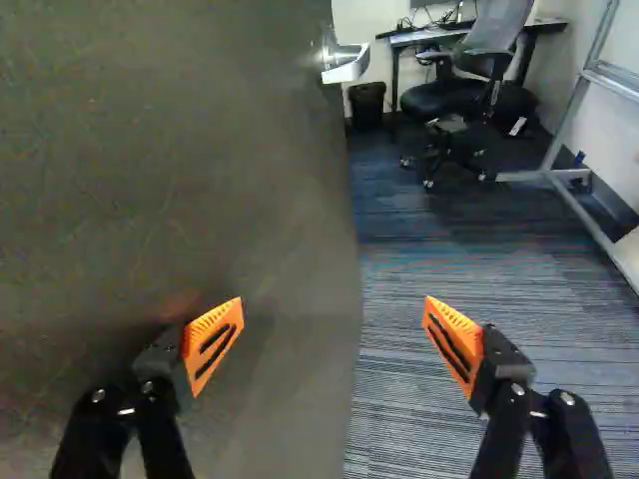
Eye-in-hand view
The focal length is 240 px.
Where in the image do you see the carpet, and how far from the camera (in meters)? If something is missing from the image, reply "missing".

x=419, y=399, 0.87 meters

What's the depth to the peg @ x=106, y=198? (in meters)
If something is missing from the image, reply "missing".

missing

